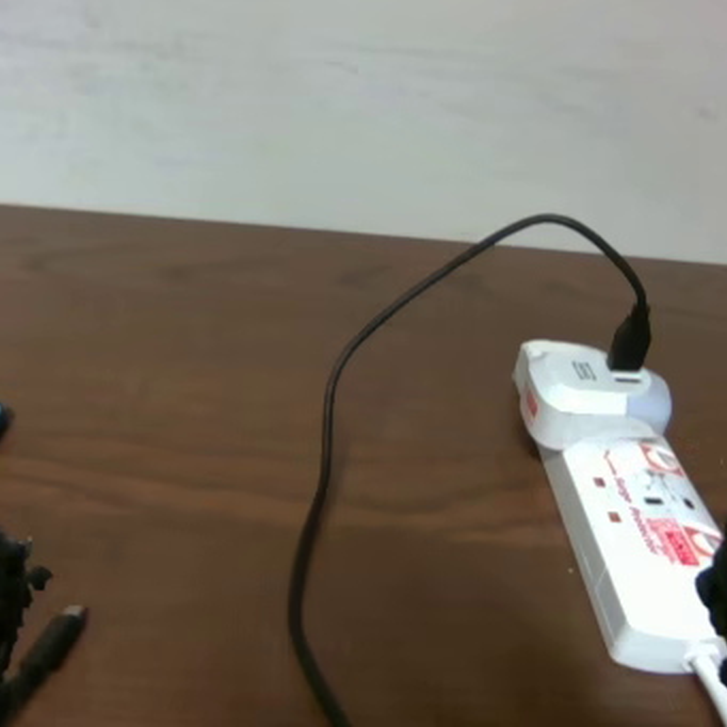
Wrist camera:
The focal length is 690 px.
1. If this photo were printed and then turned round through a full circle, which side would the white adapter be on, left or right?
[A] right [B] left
A
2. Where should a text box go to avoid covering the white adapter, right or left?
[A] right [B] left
B
